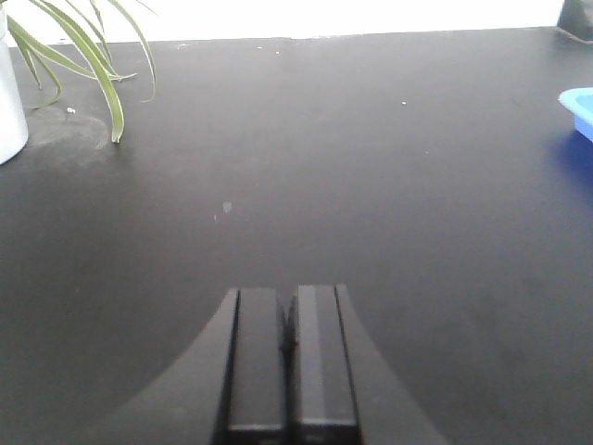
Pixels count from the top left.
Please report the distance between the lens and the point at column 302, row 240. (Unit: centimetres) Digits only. 34.8
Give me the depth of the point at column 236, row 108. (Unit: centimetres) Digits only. 54.7
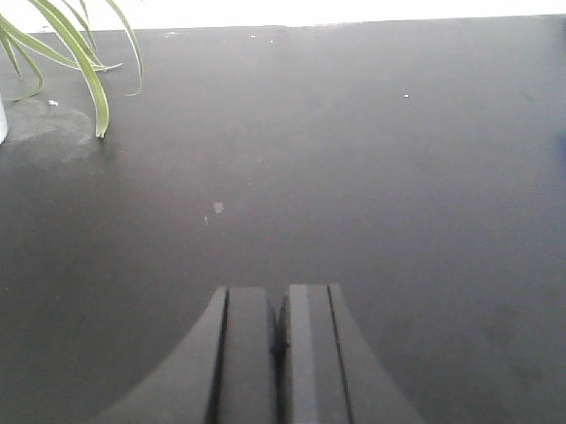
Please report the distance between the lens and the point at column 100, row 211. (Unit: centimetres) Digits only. 37.7
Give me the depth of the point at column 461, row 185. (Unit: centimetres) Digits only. 39.1
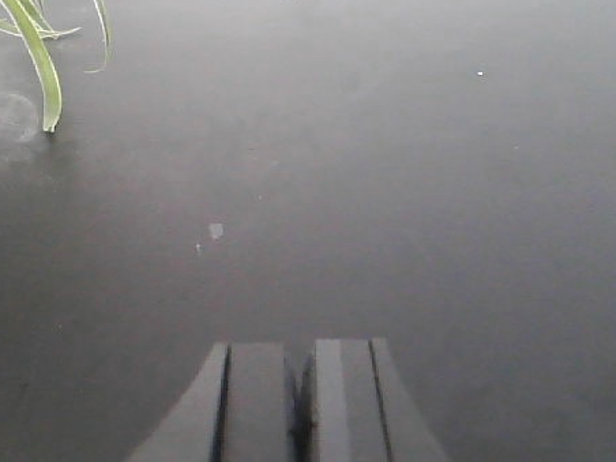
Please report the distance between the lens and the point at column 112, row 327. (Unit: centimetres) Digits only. 31.8
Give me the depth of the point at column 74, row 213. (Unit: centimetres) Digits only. 39.3
